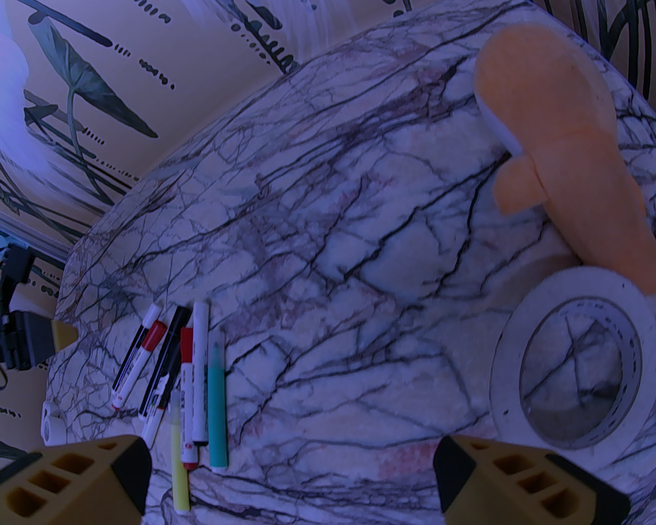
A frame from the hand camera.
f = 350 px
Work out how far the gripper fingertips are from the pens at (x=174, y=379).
about 0.284m

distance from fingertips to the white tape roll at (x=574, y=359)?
about 0.176m

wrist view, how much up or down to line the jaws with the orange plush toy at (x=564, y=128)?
up by 0.092m

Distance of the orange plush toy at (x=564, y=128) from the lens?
about 0.132m

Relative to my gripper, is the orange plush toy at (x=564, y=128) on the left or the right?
right

